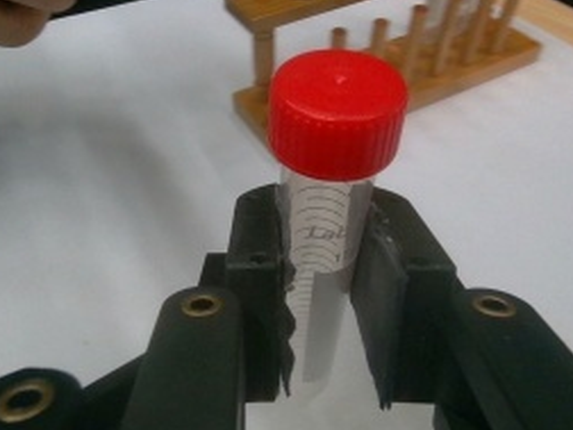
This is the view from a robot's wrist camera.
the red cap seen at 339,92 vs the wooden tube rack seen at 446,60 farther - The wooden tube rack
